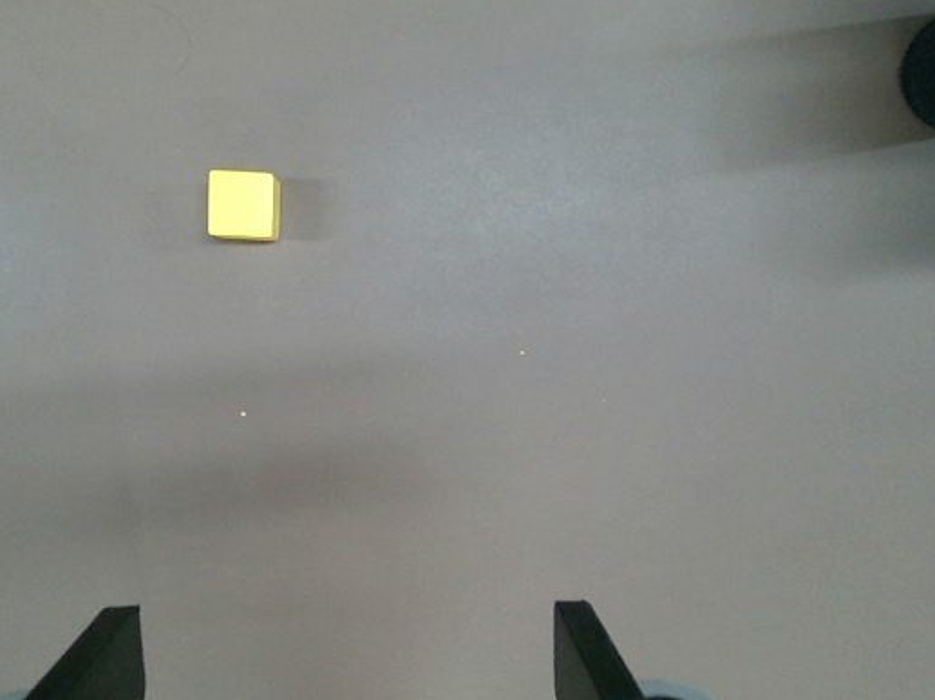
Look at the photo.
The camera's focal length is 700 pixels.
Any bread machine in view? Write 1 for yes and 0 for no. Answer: 0
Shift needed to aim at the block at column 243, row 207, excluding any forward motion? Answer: 103 millimetres to the left, 134 millimetres up
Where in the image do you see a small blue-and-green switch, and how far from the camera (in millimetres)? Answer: not in this picture
